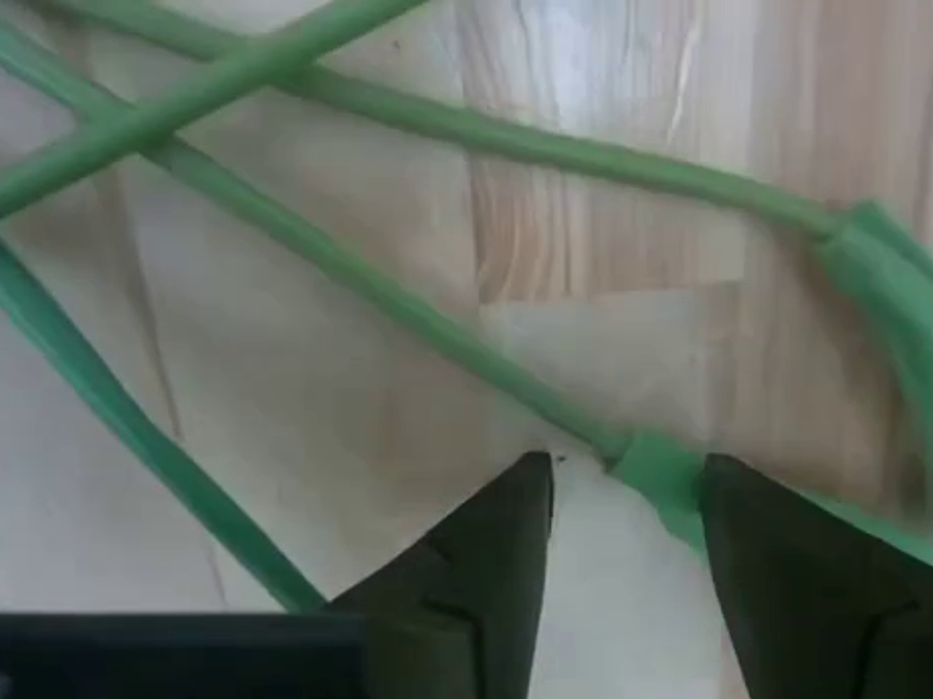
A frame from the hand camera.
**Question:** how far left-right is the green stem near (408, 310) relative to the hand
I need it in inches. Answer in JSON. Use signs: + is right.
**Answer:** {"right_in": -1.2}

